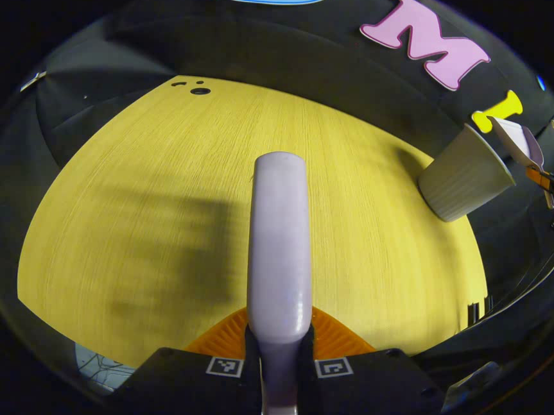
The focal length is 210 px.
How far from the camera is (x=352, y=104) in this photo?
19.79 inches

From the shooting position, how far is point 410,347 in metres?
0.199

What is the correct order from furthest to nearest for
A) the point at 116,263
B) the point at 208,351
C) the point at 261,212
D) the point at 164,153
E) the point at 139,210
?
the point at 164,153
the point at 139,210
the point at 116,263
the point at 261,212
the point at 208,351

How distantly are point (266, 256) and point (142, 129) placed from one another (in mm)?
346

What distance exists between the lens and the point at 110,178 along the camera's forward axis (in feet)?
0.710

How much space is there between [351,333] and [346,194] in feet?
0.929

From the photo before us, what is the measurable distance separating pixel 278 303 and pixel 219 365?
50 mm

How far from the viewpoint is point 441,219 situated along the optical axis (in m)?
0.413

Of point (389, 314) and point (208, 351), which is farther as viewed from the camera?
point (389, 314)

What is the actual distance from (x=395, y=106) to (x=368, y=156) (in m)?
0.240

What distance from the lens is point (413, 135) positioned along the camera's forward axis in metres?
0.547

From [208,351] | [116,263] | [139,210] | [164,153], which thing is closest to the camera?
[208,351]

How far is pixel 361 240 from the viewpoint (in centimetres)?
29.1

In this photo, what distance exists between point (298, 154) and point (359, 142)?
0.215 meters

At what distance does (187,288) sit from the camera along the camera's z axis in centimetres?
18.2

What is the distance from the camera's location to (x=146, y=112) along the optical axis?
12.21 inches

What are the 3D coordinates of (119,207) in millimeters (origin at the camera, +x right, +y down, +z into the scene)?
(-197, -3, 202)

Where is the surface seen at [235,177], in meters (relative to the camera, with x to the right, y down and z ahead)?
(-0.059, -0.048, 0.284)

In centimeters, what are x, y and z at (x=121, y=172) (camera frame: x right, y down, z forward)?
(-22.0, -5.9, 22.8)

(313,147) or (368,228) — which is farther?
(313,147)

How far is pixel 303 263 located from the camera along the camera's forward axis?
0.111 m

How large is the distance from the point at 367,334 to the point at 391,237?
0.625ft

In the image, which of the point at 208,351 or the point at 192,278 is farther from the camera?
the point at 192,278
